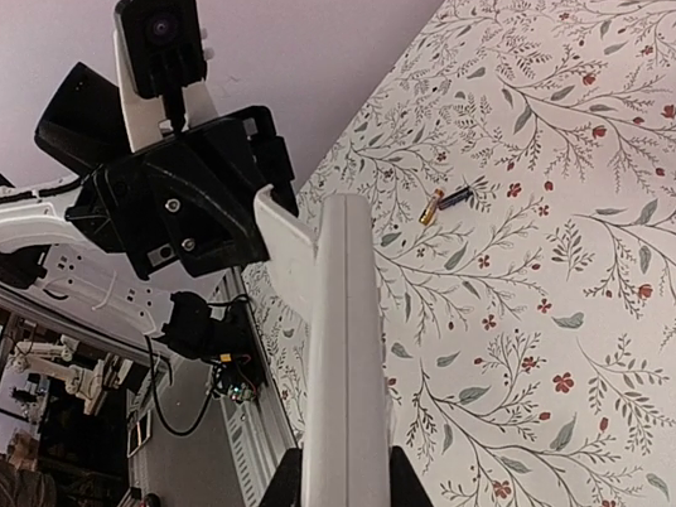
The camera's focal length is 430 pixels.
Not the pixel distance, the real one: how far is point (371, 63) from point (131, 357)?
Answer: 77.5 cm.
Could you estimate how far point (535, 76) is from the camera?
Answer: 43.5 cm.
How far is point (444, 497) away from point (535, 76)?
Answer: 45.0 cm.
